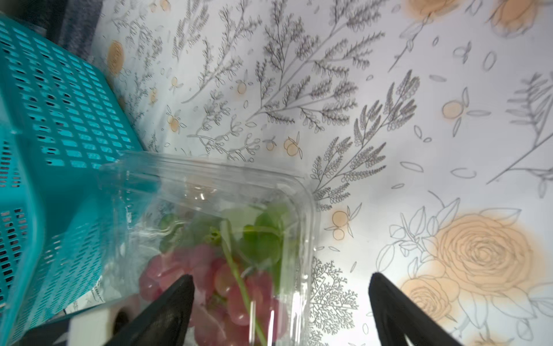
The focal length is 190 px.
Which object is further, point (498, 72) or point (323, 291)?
point (323, 291)

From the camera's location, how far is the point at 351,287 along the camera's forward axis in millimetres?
142

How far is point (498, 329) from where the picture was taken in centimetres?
10.8

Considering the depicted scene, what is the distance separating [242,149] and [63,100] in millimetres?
180

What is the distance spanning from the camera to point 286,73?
0.493 ft

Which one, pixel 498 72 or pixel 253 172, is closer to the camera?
pixel 498 72

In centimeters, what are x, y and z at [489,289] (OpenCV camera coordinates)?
(11.8, 6.0, 10.8)

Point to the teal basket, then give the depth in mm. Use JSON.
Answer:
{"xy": [60, 120], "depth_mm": 168}

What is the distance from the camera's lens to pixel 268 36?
0.507 ft

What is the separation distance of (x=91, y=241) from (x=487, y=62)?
1.081 ft

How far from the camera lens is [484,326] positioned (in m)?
0.11

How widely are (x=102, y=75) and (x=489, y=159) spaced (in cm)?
39.6

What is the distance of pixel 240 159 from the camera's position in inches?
6.94

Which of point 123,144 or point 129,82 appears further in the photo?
point 129,82

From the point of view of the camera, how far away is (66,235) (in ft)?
0.52

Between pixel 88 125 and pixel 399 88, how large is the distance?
0.886ft

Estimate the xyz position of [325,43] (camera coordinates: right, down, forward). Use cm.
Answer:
(3.3, -8.5, 13.6)

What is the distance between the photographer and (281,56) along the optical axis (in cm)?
15.1
